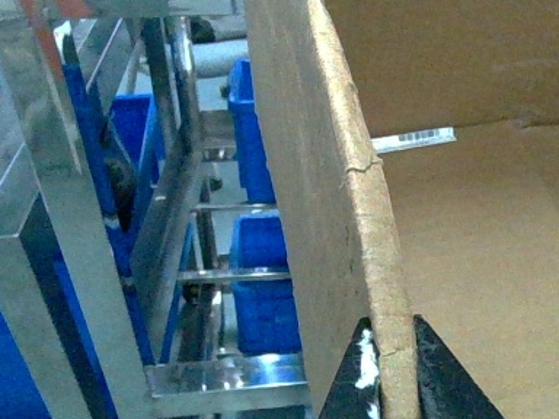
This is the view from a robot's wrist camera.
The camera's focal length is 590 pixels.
In this picture, how far from the camera is the white sticker strip near 414,137?
(A) 22in
(B) 36in
(C) 14in
(D) 9in
C
In this picture, how far from the camera is the spot at 527,38?
(A) 22in
(B) 6in
(C) 42in
(D) 12in
D
In this picture, how far from the camera is the spot at 470,301?
(A) 7in
(B) 11in
B
In this picture, how far from the camera is the spot at 76,223?
(A) 16in
(B) 27in
A
In this picture, how far from the camera is the spot at 60,332?
(A) 10in
(B) 3in
(C) 19in
(D) 5in
C
In this picture, how far from the camera is the spot at 518,303?
(A) 6in
(B) 21in
(C) 11in
(D) 3in
C
